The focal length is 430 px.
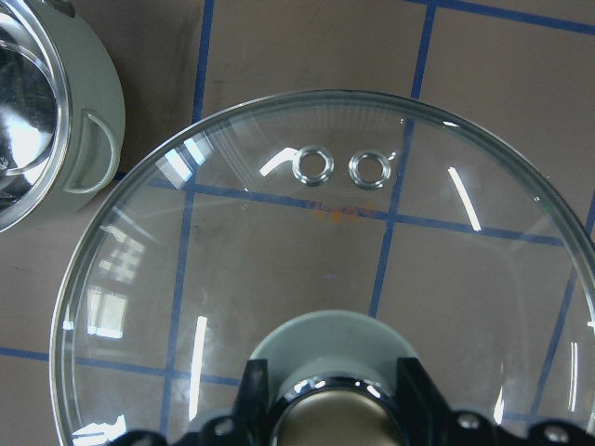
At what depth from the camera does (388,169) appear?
228mm

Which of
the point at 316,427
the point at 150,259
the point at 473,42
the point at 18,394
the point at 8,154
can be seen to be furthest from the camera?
the point at 18,394

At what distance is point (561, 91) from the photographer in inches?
18.74

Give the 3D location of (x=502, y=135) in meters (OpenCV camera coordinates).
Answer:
(0.225, -0.096, 0.485)

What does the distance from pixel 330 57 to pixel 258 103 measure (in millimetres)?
314

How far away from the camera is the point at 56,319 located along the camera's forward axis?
0.185m

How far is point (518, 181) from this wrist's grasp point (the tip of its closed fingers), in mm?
118

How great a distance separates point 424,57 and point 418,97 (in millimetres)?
42

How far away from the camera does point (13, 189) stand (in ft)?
1.408

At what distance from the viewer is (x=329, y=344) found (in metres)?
0.143

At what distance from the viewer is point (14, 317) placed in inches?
20.37

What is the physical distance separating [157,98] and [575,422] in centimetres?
50.9

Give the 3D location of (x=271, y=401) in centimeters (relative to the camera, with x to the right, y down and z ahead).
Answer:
(-1.0, 5.7, 13.4)

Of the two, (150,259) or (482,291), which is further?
(482,291)

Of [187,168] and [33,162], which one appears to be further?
[33,162]

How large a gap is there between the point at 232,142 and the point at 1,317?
0.486 m

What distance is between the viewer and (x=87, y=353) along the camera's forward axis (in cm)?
19.9

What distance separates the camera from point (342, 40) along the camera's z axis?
1.520 ft

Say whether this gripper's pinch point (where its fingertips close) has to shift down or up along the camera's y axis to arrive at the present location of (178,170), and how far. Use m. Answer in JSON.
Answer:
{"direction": "up", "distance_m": 0.083}

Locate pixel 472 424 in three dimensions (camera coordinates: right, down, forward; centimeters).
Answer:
(4.3, 5.1, 10.8)

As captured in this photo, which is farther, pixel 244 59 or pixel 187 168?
pixel 244 59

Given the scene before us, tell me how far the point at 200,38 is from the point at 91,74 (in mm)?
132

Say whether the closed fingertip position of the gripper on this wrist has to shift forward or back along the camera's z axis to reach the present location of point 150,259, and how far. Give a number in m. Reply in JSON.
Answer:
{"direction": "forward", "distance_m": 0.058}

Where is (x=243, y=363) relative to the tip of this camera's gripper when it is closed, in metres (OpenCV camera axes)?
(-0.051, 0.035, 0.125)

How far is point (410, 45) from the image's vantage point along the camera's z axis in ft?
1.526

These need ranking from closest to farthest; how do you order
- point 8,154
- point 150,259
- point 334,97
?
1. point 334,97
2. point 150,259
3. point 8,154

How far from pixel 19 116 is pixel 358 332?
435 mm
